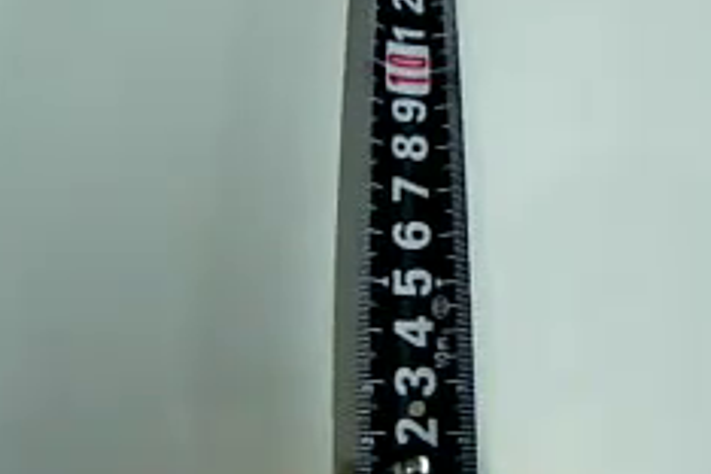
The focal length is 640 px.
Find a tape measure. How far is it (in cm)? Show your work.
Position in the image: (414, 274)
Edge pixels: (366, 154), (463, 154)
Apparent size = 463 - 366 = 97 px
True size: about 2.1 cm
Distance from the camera = focal length * true size / apparent size = 640 * 2.1 / 97 = 13.9 cm
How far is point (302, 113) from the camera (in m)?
0.16
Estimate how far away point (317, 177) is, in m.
0.15
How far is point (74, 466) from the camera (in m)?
0.12
